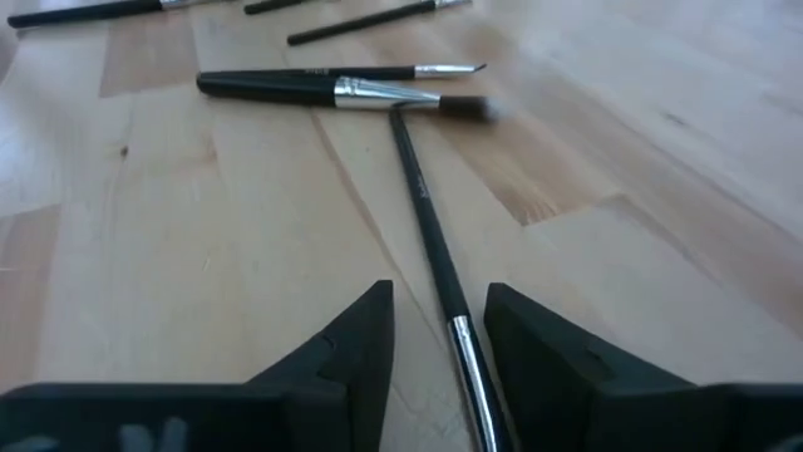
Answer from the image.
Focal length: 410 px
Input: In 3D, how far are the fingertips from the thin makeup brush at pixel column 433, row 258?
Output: 0.9 inches
